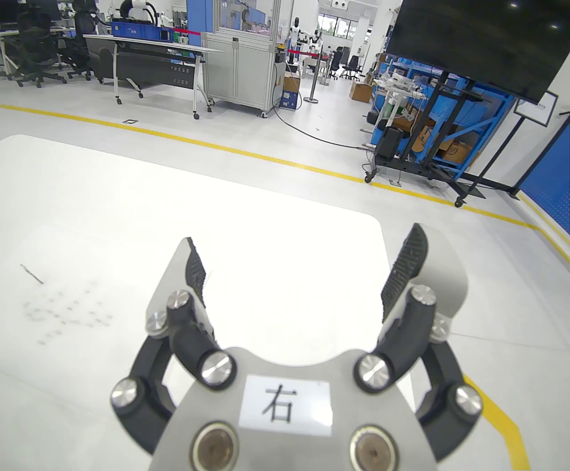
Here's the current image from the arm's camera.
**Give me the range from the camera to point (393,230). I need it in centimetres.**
about 160.1 cm

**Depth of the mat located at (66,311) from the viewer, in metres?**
about 0.240 m

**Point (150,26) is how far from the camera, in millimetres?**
about 2088 mm

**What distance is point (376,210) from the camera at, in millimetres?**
about 1767 mm

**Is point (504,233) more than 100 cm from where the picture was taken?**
yes

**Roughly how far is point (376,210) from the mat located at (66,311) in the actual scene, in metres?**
about 1.833 m

